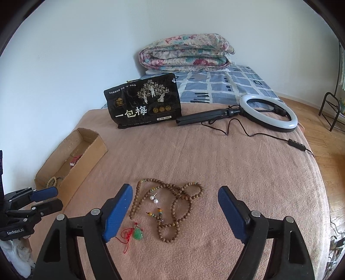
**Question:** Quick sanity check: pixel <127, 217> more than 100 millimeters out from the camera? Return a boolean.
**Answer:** true

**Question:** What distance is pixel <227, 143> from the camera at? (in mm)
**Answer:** The depth is 326 millimeters.

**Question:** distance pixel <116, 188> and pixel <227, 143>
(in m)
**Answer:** Close to 0.298 meters.

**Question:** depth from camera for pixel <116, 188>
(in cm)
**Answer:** I'd estimate 27.8 centimeters.

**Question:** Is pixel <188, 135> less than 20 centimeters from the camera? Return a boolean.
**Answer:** false

